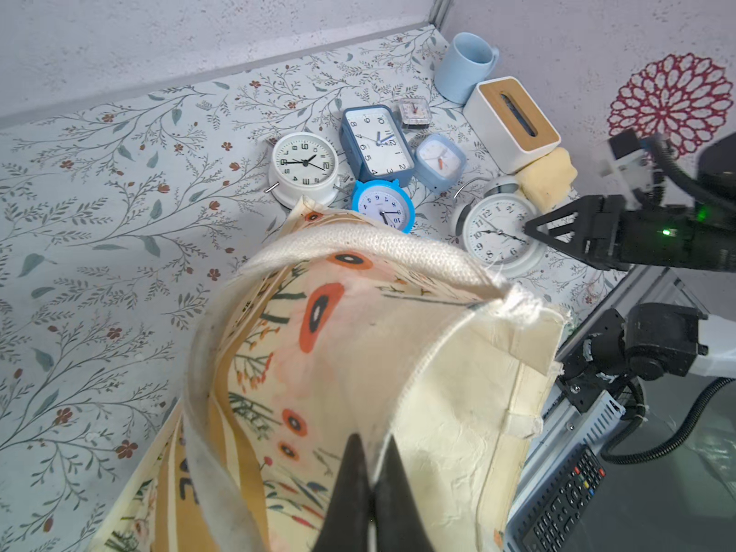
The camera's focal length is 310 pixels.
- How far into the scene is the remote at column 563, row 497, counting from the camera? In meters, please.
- I'd estimate 0.416 m.
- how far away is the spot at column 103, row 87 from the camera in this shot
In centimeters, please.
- I'd say 48.8 cm.
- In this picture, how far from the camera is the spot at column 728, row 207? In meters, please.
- Its depth is about 0.249 m.
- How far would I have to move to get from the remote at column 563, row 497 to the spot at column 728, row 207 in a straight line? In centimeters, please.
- 37.8 cm
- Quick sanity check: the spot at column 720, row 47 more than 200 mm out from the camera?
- Yes.
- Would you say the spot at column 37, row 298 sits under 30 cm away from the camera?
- No.
